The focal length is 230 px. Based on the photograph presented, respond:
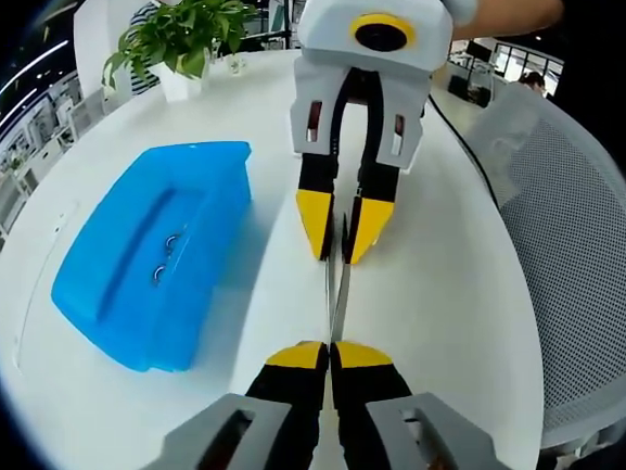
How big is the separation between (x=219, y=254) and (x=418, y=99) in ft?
0.54

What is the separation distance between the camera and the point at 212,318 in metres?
0.13

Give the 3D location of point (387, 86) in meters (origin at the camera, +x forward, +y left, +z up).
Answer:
(0.111, -0.043, 0.089)

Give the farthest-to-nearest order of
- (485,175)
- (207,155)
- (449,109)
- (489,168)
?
(449,109) → (489,168) → (485,175) → (207,155)

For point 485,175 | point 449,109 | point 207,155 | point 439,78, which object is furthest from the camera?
point 439,78

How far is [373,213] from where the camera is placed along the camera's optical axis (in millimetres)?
136

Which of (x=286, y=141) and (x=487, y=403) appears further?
(x=286, y=141)

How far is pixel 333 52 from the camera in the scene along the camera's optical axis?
0.09 m

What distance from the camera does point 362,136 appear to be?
0.28 m

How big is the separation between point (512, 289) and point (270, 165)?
0.27 meters

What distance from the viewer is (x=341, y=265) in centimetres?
15.7

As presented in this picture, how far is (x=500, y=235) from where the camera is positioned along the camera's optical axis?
6.92 inches

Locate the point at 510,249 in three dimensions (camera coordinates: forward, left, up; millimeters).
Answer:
(165, -195, -13)

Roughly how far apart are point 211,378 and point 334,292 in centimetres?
9.6

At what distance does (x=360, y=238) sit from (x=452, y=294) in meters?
0.08

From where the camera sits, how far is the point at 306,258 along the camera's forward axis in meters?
0.16

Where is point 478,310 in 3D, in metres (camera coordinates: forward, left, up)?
(0.129, -0.121, -0.056)

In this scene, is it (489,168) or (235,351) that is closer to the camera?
(235,351)

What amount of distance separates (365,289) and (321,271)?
3.1cm

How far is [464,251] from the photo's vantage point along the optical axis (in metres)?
0.16

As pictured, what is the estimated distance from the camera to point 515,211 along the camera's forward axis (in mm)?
203

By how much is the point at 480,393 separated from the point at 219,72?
3.548ft
